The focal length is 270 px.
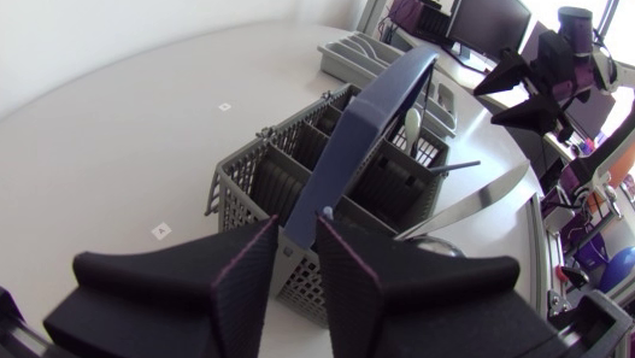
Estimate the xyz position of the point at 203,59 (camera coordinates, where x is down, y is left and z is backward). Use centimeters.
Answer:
(-24.2, 23.3, -48.6)

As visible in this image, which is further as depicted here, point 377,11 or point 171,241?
point 377,11

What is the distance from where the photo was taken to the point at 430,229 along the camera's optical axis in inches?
7.17

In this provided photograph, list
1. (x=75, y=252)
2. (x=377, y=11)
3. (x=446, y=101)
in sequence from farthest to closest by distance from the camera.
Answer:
1. (x=377, y=11)
2. (x=446, y=101)
3. (x=75, y=252)

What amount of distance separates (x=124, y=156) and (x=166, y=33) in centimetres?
37.0

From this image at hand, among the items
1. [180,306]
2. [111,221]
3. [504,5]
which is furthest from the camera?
[504,5]

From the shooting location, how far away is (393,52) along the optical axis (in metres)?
0.728

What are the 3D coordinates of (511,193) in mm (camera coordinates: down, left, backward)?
(45, -448, -516)

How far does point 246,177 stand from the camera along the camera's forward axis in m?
0.218

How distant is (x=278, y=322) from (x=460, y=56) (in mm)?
1621

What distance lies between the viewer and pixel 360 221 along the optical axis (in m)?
0.207

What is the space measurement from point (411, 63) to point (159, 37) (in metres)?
0.568

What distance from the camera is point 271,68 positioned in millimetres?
535

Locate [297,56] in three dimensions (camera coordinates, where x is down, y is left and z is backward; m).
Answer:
(-0.297, 0.047, -0.615)

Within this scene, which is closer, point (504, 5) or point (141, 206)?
point (141, 206)

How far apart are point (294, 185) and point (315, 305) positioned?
103mm

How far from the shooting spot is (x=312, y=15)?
969 mm

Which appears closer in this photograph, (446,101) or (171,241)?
(171,241)

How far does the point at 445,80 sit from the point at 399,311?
1030mm

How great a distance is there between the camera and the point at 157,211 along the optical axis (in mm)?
258

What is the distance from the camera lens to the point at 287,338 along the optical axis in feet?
0.727

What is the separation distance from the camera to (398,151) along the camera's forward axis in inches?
10.74

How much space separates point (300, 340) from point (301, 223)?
150mm
